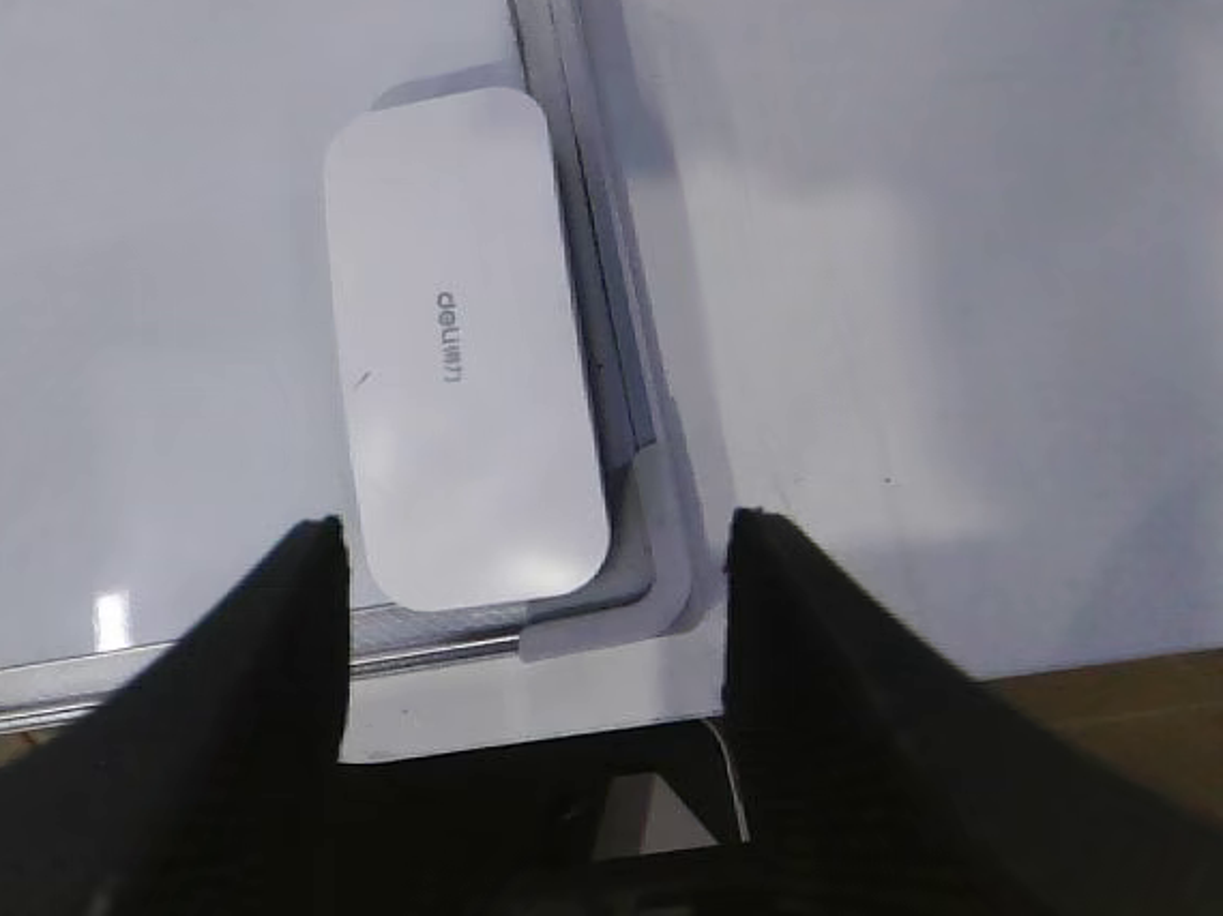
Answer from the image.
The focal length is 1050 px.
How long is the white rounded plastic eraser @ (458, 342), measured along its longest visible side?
12.9 cm
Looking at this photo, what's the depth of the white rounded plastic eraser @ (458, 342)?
25.7 cm
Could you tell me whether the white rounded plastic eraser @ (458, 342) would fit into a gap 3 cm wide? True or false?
false
